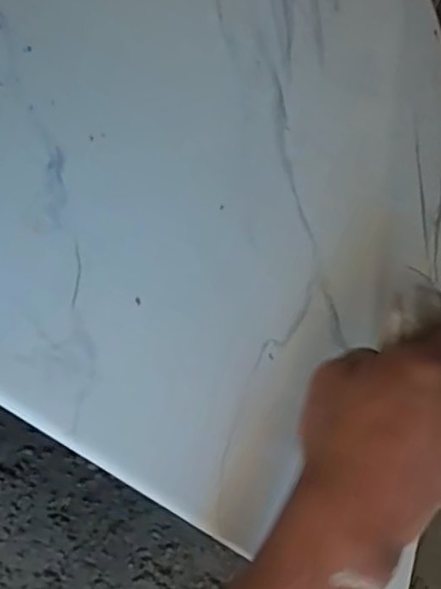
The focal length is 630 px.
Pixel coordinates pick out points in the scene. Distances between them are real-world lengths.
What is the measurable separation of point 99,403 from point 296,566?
10.1 centimetres

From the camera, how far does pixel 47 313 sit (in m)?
0.23

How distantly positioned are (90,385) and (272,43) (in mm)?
222

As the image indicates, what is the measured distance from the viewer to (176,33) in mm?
286

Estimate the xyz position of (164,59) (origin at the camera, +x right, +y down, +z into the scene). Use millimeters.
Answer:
(-25, -105, 279)

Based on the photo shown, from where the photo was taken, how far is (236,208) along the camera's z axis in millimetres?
320

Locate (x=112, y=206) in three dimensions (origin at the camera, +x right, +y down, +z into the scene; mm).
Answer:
(-44, -36, 256)

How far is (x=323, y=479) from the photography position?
0.27m

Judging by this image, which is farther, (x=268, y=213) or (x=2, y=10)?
(x=268, y=213)

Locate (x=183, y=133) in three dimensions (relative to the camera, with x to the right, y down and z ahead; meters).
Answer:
(-0.017, -0.075, 0.289)

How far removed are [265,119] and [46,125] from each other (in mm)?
152

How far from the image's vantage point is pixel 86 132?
0.24m

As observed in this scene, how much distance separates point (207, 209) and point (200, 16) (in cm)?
9.3

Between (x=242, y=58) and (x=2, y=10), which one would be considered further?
(x=242, y=58)

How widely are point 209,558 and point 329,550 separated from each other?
11.92 inches

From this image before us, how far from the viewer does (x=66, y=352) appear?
23.6cm

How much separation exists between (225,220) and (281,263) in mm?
55

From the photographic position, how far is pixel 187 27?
29.2 centimetres

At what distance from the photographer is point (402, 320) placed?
0.33 meters

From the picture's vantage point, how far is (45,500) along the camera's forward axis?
555 mm
